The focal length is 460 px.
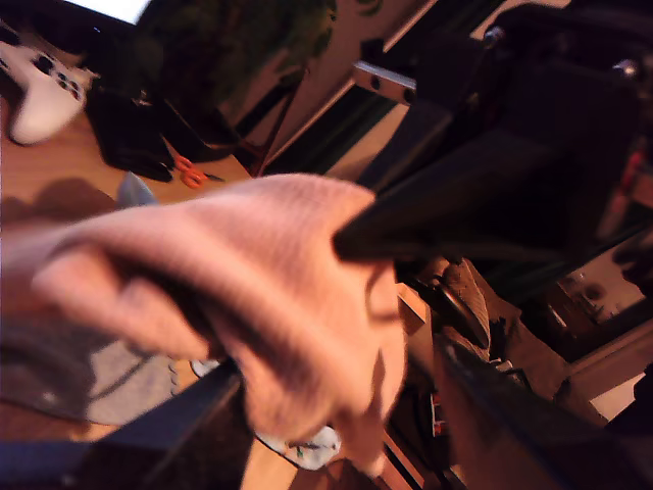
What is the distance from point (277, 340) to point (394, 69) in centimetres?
14.3

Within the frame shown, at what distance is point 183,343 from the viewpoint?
10.9cm

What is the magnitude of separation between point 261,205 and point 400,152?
46 mm

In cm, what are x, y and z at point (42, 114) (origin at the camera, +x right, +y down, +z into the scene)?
(-27.6, -12.9, 43.9)

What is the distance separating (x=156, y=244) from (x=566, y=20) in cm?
14.8

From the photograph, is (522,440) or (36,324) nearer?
(522,440)

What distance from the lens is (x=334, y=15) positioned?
552 mm

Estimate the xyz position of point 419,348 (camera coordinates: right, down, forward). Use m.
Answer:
(0.255, 0.289, 1.361)

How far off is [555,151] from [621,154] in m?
0.015

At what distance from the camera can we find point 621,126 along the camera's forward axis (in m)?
0.115

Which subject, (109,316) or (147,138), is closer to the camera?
(109,316)

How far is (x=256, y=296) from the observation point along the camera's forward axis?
4.14 inches

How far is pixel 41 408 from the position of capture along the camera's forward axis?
0.307 m

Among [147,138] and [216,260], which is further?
[147,138]

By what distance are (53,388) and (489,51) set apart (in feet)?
1.102

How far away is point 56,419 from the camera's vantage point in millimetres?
313

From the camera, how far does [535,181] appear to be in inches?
5.02

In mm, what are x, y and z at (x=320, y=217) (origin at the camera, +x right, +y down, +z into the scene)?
(-3, -8, 116)

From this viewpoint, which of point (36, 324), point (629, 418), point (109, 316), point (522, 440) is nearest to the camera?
point (522, 440)

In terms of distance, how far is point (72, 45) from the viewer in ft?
1.706

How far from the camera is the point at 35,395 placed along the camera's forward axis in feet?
1.008

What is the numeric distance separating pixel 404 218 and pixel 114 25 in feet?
1.610

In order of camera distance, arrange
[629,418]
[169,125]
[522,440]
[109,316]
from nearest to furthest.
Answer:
[522,440]
[109,316]
[629,418]
[169,125]
